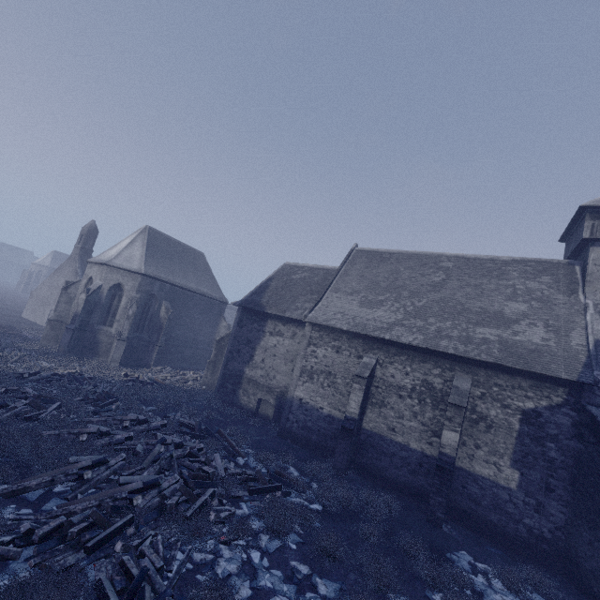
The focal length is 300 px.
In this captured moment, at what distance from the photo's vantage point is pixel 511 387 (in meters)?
12.7

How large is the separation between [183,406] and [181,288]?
13.4 m

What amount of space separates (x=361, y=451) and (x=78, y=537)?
1186 centimetres

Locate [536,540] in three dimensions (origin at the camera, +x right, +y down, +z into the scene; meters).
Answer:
(8.83, 8.97, 11.19)

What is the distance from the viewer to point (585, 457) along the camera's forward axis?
428 inches

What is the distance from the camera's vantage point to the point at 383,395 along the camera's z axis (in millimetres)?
15156

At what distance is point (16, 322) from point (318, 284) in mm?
32616

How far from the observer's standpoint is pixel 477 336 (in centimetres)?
1418

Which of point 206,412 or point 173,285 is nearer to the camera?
point 206,412

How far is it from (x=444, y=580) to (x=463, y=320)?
34.6ft

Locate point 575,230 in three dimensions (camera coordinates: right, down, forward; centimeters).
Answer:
(1464, -372, 1596)

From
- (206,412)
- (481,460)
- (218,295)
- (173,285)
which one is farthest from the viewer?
(218,295)

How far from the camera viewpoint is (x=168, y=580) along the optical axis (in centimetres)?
636

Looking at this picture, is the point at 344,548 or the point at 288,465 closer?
the point at 344,548

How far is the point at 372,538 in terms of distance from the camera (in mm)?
9461

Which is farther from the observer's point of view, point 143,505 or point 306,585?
point 143,505

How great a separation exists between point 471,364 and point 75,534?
14643 mm

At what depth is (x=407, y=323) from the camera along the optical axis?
1588cm

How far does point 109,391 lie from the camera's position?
54.1 ft

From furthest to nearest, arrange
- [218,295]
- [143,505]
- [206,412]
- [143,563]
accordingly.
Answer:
1. [218,295]
2. [206,412]
3. [143,505]
4. [143,563]

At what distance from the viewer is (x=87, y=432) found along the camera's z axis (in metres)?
10.8

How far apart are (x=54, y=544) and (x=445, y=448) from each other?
503 inches

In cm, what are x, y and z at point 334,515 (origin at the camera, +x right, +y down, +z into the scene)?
(122, 768, 1070)
